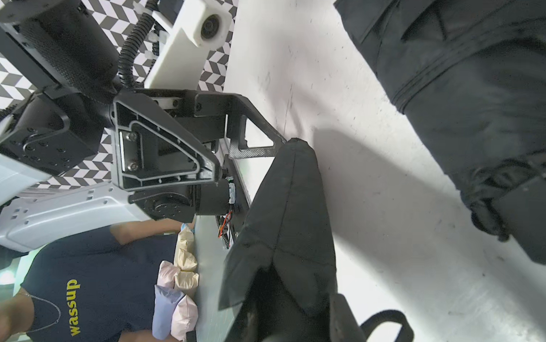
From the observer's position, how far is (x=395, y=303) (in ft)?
0.468

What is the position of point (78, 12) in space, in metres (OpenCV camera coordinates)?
(-0.153, -0.116, 0.192)

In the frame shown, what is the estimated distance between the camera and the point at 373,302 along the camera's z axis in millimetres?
157

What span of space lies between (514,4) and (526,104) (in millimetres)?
32

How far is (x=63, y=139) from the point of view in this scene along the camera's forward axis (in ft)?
0.736

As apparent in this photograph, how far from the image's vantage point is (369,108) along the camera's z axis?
0.550ft

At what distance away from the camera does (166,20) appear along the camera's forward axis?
0.644ft

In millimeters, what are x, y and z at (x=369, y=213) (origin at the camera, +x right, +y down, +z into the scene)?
(64, 26, 162)

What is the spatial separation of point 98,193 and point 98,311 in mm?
732

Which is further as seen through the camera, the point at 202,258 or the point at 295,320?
the point at 202,258

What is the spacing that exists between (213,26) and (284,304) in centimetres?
19.2

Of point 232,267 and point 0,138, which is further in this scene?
point 0,138

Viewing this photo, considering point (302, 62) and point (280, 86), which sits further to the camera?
point (280, 86)

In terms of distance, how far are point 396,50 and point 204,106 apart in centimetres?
16.5

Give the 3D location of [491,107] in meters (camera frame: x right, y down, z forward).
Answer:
(0.073, -0.020, 0.081)

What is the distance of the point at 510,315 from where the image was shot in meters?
0.099

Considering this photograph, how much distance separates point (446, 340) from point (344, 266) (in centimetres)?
7.0

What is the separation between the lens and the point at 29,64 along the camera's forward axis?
18.9 centimetres

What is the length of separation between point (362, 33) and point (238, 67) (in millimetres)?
377

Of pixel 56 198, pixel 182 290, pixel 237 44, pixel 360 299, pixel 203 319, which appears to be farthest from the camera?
pixel 182 290

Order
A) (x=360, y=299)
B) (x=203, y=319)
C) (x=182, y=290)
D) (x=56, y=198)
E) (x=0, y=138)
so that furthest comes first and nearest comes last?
(x=182, y=290), (x=203, y=319), (x=56, y=198), (x=0, y=138), (x=360, y=299)

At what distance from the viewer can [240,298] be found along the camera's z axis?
8.7cm

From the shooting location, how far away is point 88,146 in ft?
0.773
